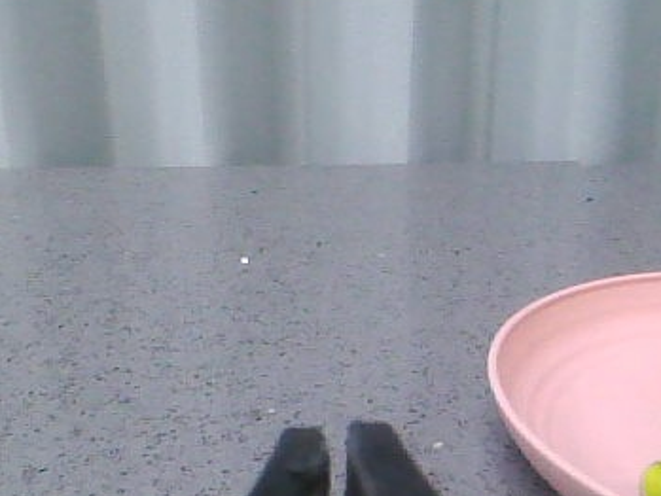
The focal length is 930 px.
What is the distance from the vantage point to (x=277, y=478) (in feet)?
0.315

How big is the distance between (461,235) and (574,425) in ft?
0.760

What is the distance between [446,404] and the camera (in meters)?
0.345

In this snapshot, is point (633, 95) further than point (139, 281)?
Yes

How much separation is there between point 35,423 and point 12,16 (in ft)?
1.394

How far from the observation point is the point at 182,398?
34.7 cm

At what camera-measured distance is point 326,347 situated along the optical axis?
392mm

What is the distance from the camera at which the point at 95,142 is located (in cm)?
70.9

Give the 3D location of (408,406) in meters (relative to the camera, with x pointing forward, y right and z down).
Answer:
(0.343, 0.029, 0.058)

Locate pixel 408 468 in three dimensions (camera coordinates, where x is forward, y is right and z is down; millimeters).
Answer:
(99, 8, 23)

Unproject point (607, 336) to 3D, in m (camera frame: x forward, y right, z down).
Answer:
(0.371, 0.110, 0.035)

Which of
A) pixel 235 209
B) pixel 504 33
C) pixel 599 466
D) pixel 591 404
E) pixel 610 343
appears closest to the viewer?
pixel 599 466

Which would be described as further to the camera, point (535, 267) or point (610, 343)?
point (535, 267)

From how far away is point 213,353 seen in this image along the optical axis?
0.385m

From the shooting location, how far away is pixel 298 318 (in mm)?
420

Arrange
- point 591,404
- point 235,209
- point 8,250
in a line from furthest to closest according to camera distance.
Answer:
point 235,209 → point 8,250 → point 591,404

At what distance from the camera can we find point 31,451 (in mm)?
311

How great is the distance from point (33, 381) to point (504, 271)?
0.243m

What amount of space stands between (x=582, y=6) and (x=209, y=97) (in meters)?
0.274

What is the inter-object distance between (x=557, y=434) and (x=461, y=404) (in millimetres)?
43

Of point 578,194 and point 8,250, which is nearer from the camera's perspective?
point 8,250

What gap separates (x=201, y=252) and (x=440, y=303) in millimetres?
140

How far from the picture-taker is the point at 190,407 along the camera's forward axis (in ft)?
1.119
